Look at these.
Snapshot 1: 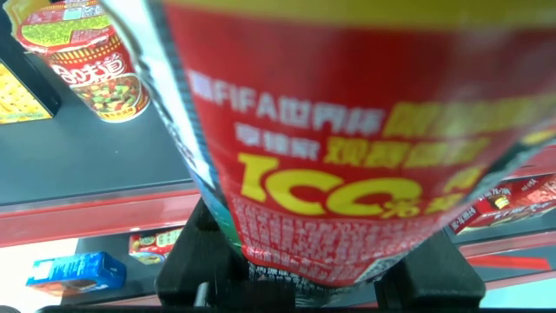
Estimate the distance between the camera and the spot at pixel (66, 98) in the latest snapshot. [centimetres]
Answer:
35.8
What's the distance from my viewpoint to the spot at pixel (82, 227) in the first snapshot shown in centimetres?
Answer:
29.0
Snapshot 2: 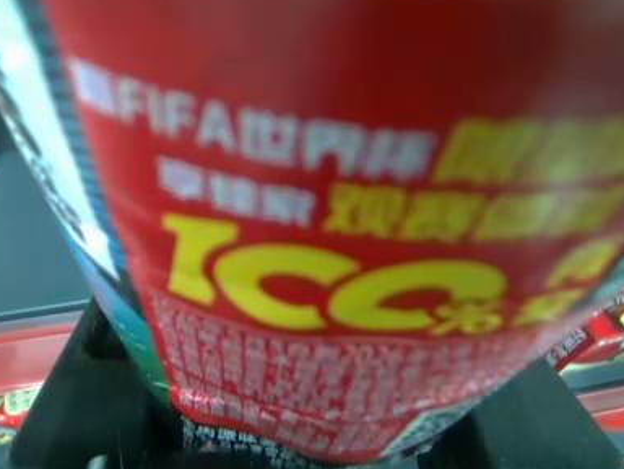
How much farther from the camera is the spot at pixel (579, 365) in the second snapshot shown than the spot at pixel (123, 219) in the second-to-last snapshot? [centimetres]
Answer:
44.3
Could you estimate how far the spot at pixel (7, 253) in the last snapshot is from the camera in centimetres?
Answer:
29.8
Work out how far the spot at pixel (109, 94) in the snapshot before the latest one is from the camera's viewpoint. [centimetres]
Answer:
30.0
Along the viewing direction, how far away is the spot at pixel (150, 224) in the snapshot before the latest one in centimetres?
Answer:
30.0
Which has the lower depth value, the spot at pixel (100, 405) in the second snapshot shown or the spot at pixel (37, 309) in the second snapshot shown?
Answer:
spot at pixel (100, 405) in the second snapshot shown
